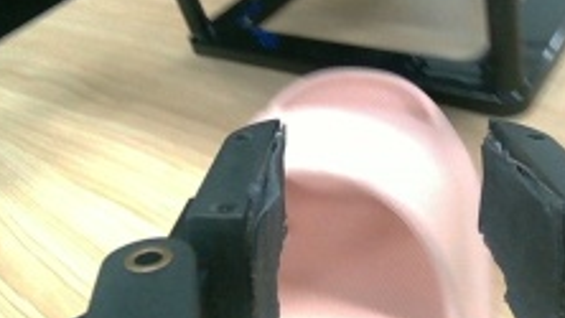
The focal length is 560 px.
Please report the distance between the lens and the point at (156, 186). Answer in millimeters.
The point at (156, 186) sits 331mm from the camera.
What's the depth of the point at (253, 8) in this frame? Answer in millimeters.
Measured from the camera, the point at (253, 8) is 445mm away.
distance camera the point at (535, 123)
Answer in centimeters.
The point at (535, 123) lies at roughly 27.1cm from the camera.
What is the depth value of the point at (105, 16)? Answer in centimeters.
The depth of the point at (105, 16) is 55.8cm.
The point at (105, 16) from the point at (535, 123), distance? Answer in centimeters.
The Euclidean distance from the point at (105, 16) to the point at (535, 123) measures 43.4cm.
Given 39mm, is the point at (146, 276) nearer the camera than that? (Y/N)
N
